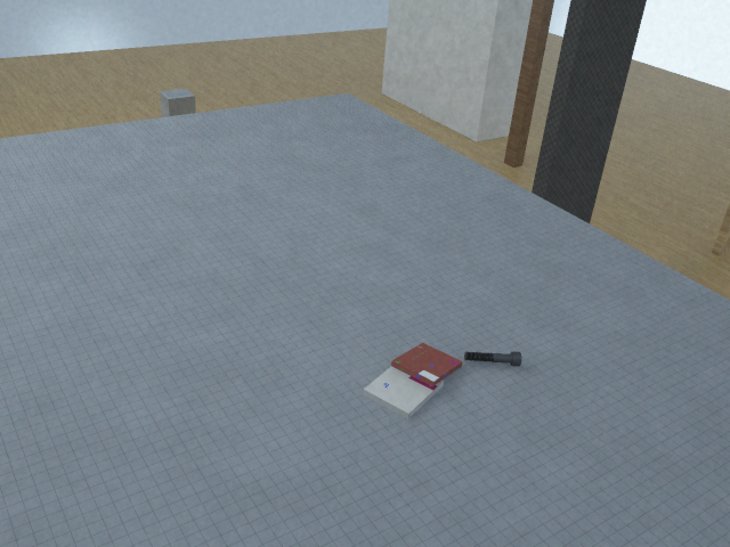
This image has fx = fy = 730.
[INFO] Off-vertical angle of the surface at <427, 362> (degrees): 80°
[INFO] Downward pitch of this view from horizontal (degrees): 31°
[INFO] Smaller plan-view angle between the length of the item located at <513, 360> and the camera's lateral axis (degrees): 0°
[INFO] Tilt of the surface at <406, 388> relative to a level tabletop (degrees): 0°
